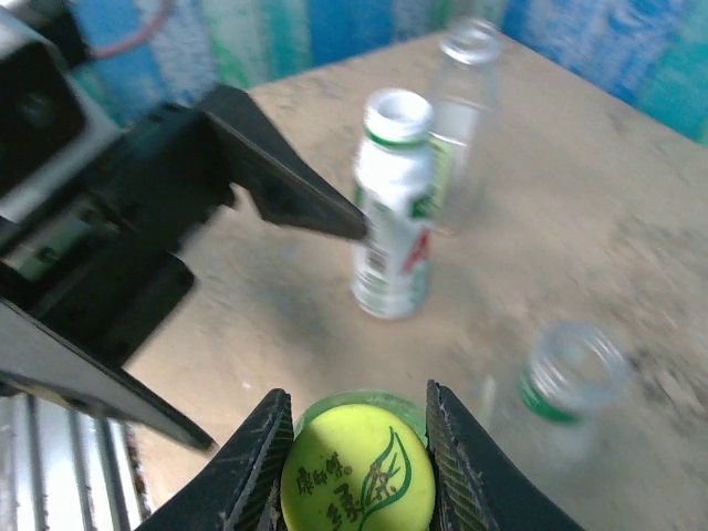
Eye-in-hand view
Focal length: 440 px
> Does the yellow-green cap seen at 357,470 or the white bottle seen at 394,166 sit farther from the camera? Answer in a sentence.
Between the white bottle seen at 394,166 and the yellow-green cap seen at 357,470, the one that lies farther from the camera is the white bottle.
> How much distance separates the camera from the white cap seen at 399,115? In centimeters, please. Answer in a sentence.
Seen from the camera, the white cap seen at 399,115 lies at a depth of 26.5 cm.
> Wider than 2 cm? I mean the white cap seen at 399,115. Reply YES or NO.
YES.
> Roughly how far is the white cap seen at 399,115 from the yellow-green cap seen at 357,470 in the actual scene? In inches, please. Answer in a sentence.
A straight line from the white cap seen at 399,115 to the yellow-green cap seen at 357,470 would be 9.0 in long.
